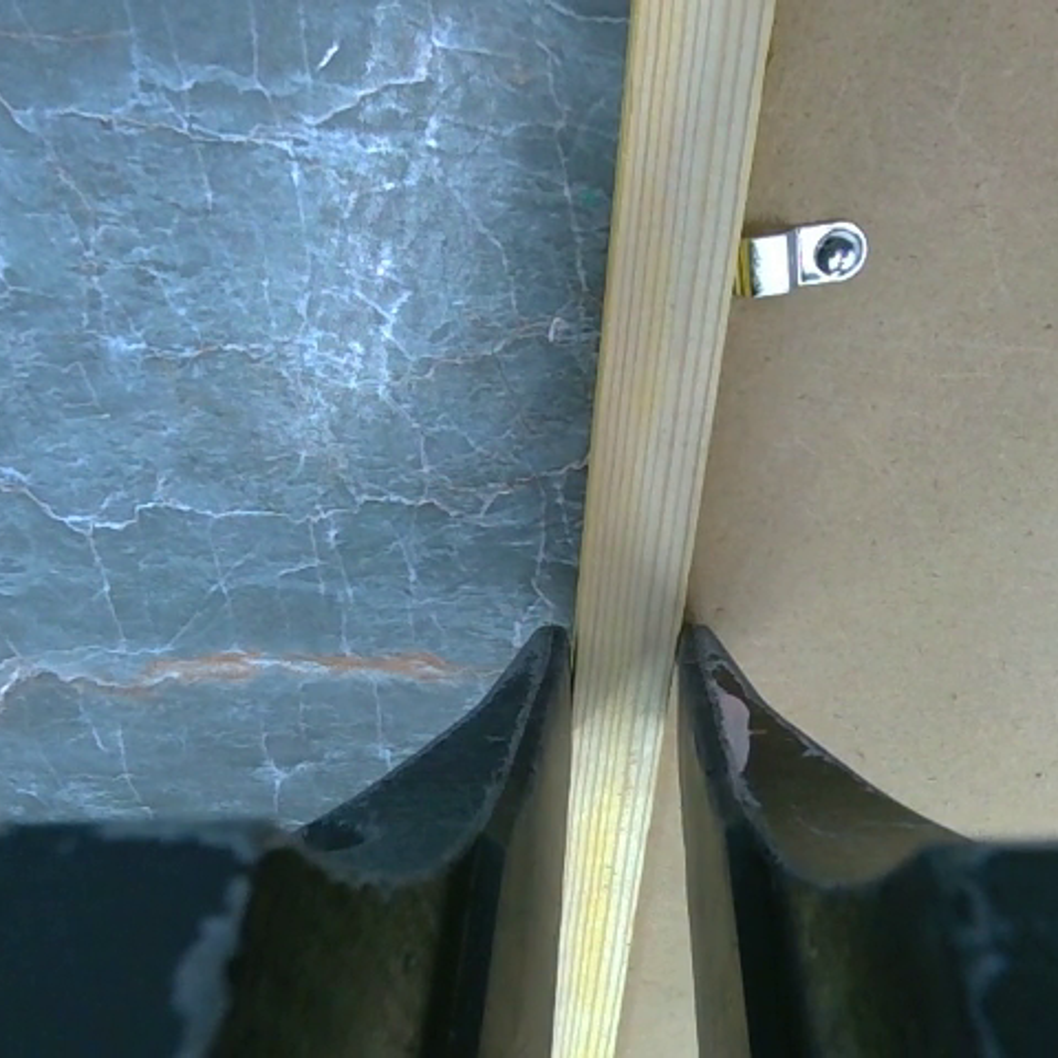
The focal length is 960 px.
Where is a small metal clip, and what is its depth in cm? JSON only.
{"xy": [812, 254], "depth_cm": 12.6}
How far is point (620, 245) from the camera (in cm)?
12.1
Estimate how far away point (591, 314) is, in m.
0.14
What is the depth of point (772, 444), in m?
0.14
